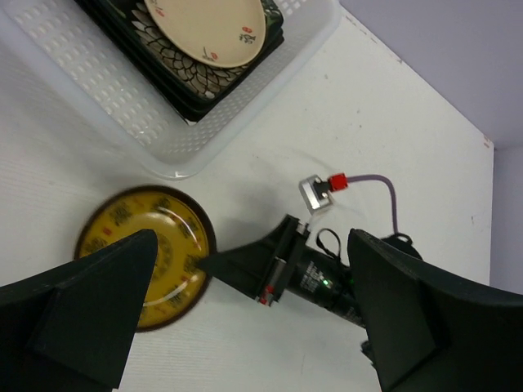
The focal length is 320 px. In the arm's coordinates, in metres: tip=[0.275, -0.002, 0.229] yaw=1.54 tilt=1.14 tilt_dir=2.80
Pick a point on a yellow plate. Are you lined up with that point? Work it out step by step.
Yellow plate: pixel (177, 263)
Going straight down, the gripper lands at: (138, 245)
Offset right in the picture ≈ 0.039 m
Offset up in the picture ≈ -0.020 m
Picture right, in the arm's axes = (cos(yaw), sin(yaw)) = (cos(1.54), sin(1.54)) = (0.031, 1.000)
Picture up, in the arm's axes = (-sin(yaw), cos(yaw)) = (-1.000, 0.031)
Move = offset right × picture right + offset up × picture up = 0.039 × (0.031, 1.000) + (-0.020) × (-1.000, 0.031) = (0.021, 0.038) m
New position = tip + move = (0.275, -0.002) + (0.021, 0.038) = (0.296, 0.036) m
Length of the move = √(0.021² + 0.038²) = 0.043 m
Lined up (within 0.02 m)? 0.043 ≥ 0.02, so no
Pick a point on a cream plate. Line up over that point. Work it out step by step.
Cream plate: pixel (209, 28)
Going straight down, the gripper lands at: (138, 245)
Offset right in the picture ≈ 0.047 m
Offset up in the picture ≈ 0.240 m
Picture right, in the arm's axes = (cos(yaw), sin(yaw)) = (cos(1.54), sin(1.54)) = (0.031, 1.000)
Picture up, in the arm's axes = (-sin(yaw), cos(yaw)) = (-1.000, 0.031)
Move = offset right × picture right + offset up × picture up = 0.047 × (0.031, 1.000) + 0.240 × (-1.000, 0.031) = (-0.239, 0.054) m
New position = tip + move = (0.275, -0.002) + (-0.239, 0.054) = (0.036, 0.052) m
Length of the move = √((-0.239)² + 0.054²) = 0.245 m
Already lined up (within 0.02 m)? 0.245 ≥ 0.02, so no
